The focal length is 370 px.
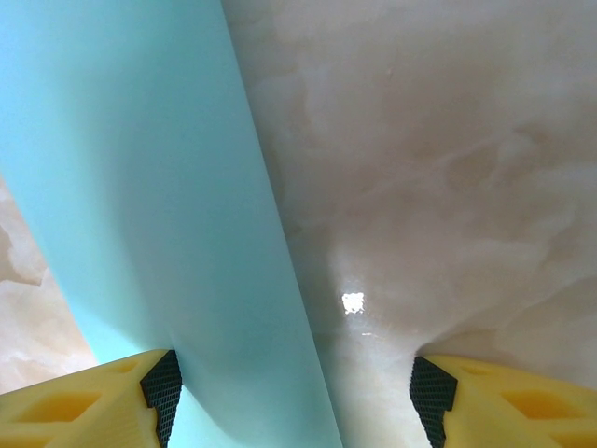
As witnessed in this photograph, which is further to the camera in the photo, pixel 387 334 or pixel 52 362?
pixel 52 362

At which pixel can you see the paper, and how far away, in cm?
(140, 186), 8.6 cm

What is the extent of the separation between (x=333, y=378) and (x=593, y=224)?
0.227 feet

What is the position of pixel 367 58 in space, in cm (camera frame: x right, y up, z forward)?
(1.3, 3.2, 6.9)

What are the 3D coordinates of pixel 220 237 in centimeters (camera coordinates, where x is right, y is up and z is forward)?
(-1.8, -0.2, 8.5)

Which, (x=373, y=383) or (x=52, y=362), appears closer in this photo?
(x=373, y=383)

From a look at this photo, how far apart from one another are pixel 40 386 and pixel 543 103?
0.350 feet

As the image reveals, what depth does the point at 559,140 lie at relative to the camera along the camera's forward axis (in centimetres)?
6.5

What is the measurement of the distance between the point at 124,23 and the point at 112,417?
0.076m

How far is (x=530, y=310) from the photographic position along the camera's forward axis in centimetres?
7.7

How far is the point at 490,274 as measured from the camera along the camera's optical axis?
0.252 ft

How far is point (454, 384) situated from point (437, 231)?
3.2cm

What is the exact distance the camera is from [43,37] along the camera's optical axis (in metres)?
0.081

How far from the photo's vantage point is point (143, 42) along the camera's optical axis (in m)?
0.075

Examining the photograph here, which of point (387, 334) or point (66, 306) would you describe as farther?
point (66, 306)

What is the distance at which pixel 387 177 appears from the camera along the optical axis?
76 millimetres

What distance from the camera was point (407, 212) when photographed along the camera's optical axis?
0.077 m

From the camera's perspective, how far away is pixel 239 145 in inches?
3.09
